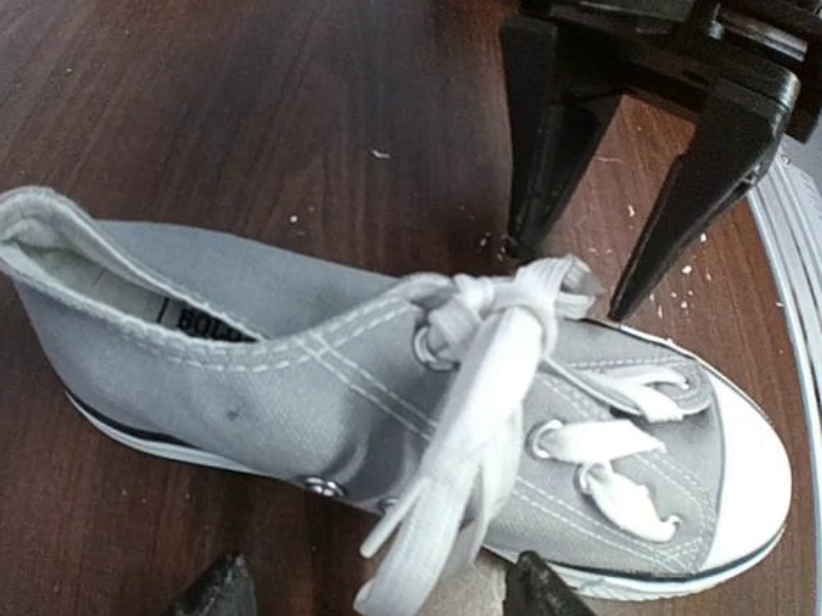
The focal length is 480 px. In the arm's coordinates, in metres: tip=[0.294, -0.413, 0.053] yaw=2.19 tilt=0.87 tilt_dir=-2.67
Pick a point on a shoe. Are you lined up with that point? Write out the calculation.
Shoe: at (463, 407)
Where the gripper would land if lowered straight down: (379, 578)
Gap right in the picture ≈ 0.009 m
Gap up in the picture ≈ 0.030 m
Picture right, in the arm's axes = (cos(yaw), sin(yaw)) = (cos(2.19), sin(2.19)) = (-0.580, 0.814)
Picture up, in the arm's axes = (-sin(yaw), cos(yaw)) = (-0.814, -0.580)
Move = gap right · picture right + gap up · picture up = 0.009 · (-0.580, 0.814) + 0.030 · (-0.814, -0.580) = (-0.030, -0.010) m
Goal = tip + move = (0.294, -0.413) + (-0.030, -0.010) = (0.264, -0.423) m
Length of the move = √((-0.030)² + (-0.010)²) = 0.032 m
Lined up (within 0.02 m)? 0.032 ≥ 0.02, so no
